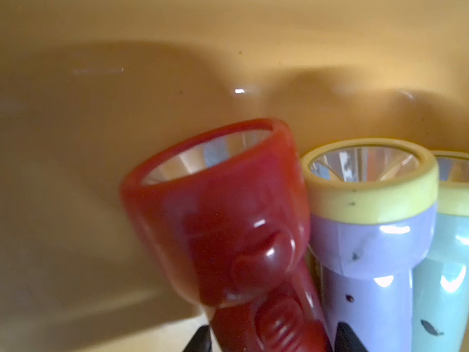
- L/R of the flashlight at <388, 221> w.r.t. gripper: Right
